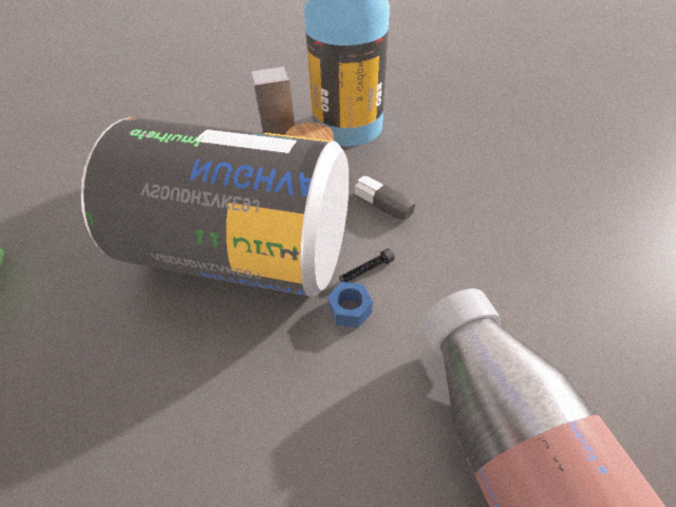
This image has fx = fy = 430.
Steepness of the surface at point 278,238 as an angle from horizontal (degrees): 58°
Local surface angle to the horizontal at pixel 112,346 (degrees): 0°
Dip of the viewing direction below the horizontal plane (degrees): 49°
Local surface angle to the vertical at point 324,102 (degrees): 0°
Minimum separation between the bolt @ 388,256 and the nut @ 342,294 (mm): 4 mm
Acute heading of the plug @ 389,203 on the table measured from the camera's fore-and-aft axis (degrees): 47°
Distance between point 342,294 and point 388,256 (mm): 35 mm
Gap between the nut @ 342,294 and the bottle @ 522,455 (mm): 29 mm
